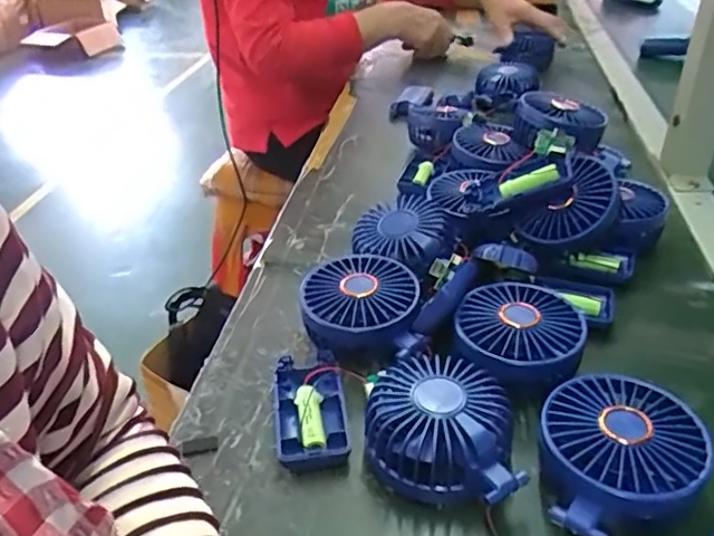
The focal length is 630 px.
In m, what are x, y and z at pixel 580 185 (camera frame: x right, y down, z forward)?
(0.187, -0.069, 0.525)

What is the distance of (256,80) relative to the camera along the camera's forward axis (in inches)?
39.86

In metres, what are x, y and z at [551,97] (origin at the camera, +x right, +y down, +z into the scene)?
(0.192, -0.168, 0.619)

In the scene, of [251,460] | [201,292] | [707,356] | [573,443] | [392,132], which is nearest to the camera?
[573,443]

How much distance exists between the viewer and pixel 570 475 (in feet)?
1.087

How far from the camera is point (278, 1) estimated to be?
2.824 feet

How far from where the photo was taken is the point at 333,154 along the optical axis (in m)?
0.743

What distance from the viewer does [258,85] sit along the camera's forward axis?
1016 millimetres

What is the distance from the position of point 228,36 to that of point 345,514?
0.824 m

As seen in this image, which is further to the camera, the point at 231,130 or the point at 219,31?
the point at 231,130

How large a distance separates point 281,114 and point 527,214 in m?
0.599

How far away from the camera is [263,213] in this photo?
3.804 feet

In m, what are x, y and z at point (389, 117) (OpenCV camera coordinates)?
(0.044, -0.199, 0.833)

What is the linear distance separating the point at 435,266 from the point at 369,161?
0.958 ft

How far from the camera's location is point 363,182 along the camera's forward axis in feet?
2.275

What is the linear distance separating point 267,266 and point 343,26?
503 mm

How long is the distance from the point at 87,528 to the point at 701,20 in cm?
87.9

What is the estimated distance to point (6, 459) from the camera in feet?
0.585

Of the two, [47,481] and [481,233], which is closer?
[47,481]

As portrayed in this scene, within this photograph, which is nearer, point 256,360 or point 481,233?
point 256,360

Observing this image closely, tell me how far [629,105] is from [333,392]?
65.8cm

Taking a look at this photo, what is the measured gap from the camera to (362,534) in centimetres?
35.1

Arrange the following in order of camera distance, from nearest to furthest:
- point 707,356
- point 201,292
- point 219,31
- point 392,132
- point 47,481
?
point 47,481 → point 707,356 → point 392,132 → point 219,31 → point 201,292
